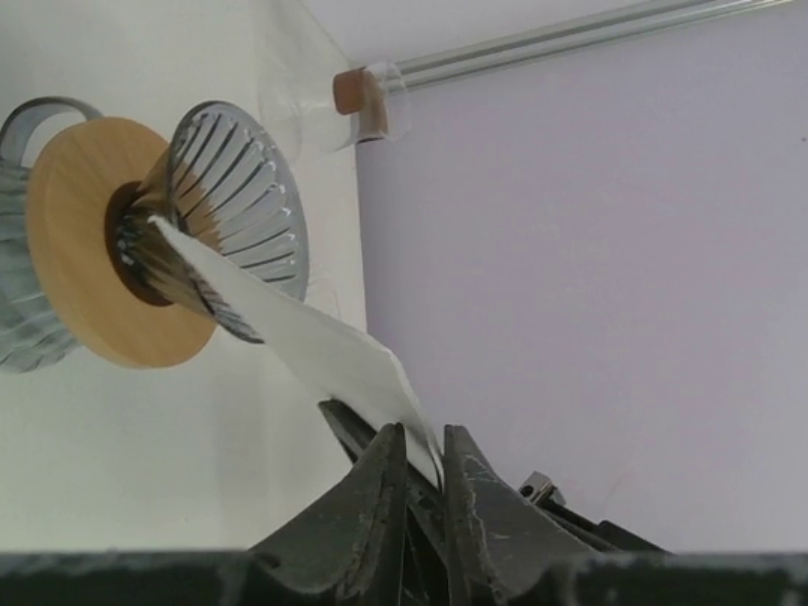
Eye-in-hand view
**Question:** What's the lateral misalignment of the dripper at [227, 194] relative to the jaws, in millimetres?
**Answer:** 103 mm left

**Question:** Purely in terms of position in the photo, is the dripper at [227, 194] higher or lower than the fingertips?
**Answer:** higher

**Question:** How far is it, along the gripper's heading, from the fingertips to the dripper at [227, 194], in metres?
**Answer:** 0.198 m

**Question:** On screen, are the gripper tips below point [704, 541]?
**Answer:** no

